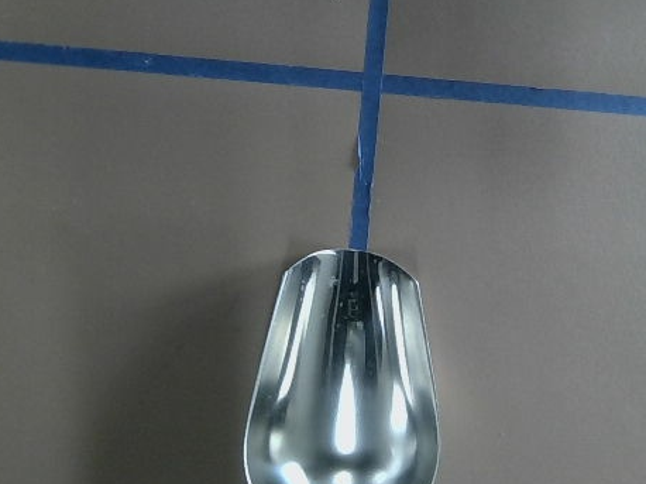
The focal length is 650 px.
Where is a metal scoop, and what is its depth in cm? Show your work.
Location: (343, 426)
Endpoints: (246, 431), (436, 431)
Size in the image = 436 - 246 = 190 px
Physical size ~ 9.7 cm
Depth = focal length * physical size / size in the image = 650 * 9.7 / 190 = 33.2 cm
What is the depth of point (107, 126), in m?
0.344
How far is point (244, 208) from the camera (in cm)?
35.0
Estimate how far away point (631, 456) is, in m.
0.368
